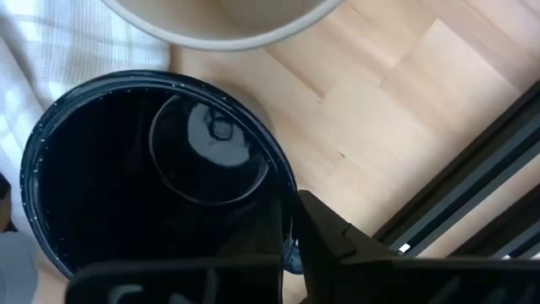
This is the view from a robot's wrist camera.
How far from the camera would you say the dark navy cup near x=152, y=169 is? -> 0.150 meters
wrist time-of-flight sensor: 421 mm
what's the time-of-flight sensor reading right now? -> 421 mm
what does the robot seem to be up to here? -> reaching for or handling a cup
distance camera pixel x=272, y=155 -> 0.089 meters
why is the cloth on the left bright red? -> it isn't red, the cloth on the left is whitish.
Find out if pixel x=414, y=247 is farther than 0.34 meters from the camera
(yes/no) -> no
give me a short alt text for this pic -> gripper over cups on a wooden surface
